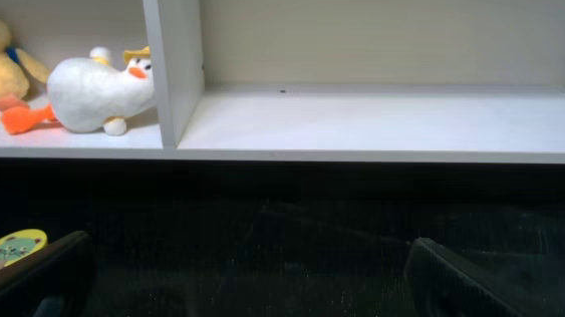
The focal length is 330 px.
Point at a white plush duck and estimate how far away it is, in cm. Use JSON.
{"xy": [97, 94], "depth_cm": 32.8}
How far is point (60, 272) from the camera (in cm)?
7.9
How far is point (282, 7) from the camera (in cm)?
42.6
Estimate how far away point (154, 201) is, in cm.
37.7
